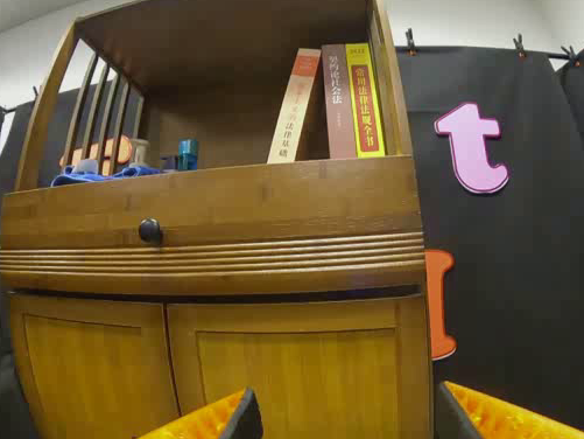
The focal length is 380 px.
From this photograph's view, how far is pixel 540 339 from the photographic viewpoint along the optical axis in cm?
53.4

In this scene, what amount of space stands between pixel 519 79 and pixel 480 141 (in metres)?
0.22

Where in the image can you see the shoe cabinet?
[218, 253]

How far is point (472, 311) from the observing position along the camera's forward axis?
0.56 meters

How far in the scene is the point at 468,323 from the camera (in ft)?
1.82

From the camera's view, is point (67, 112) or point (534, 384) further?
point (67, 112)

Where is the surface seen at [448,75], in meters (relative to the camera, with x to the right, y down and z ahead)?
(0.305, -0.328, 0.651)

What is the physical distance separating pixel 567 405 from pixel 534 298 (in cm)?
27.6

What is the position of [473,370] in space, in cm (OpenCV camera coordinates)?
(30.1, 29.4, 53.5)

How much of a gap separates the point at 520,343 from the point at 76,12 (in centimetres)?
217.7

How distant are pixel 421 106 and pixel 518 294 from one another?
42.8 cm

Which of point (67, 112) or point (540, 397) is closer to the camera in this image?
point (540, 397)

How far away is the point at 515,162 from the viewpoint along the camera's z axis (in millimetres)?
609

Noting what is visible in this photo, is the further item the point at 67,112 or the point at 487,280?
the point at 67,112

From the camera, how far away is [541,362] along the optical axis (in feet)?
1.72

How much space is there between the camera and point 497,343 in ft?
1.77

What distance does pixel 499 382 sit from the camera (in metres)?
0.53

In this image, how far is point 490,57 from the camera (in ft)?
2.14
